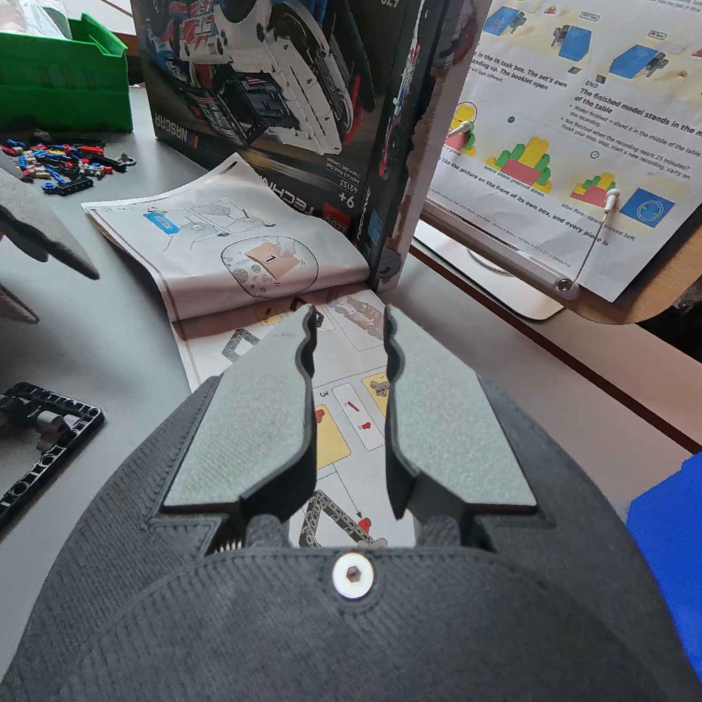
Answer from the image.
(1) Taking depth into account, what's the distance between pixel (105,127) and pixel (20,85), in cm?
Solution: 9.1
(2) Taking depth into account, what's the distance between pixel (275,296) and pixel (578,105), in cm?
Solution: 33.1
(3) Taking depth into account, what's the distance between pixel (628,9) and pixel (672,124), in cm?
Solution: 11.2
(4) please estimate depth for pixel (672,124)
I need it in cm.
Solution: 28.1
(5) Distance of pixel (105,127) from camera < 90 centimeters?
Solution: yes
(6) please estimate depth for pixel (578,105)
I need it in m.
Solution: 0.310
